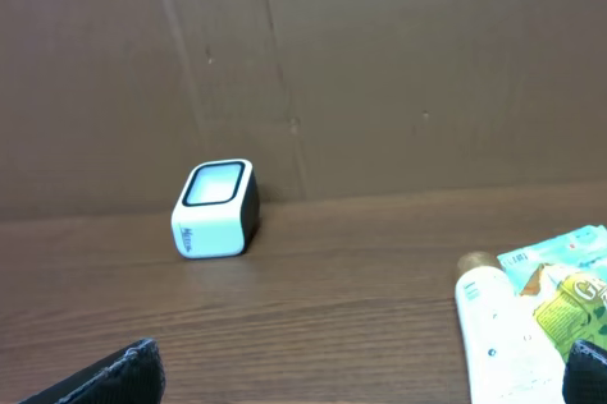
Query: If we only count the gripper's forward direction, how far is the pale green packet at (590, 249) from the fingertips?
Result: Around 0.273 meters forward.
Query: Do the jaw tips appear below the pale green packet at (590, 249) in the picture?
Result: Yes.
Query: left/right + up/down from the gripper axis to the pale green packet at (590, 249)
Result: It's 0.217 meters to the right and 0.127 meters down in the gripper's frame.
